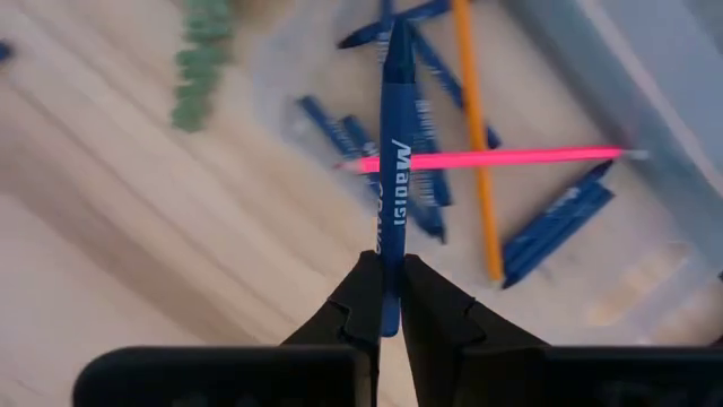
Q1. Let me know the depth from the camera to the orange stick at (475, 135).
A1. About 20.4 centimetres.

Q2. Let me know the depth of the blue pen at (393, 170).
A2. About 8.8 centimetres.

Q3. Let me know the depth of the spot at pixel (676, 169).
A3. About 20.0 centimetres.

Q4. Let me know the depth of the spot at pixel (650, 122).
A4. About 19.1 centimetres.

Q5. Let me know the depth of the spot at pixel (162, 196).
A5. About 21.2 centimetres.

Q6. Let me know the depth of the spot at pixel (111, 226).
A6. About 21.4 centimetres.

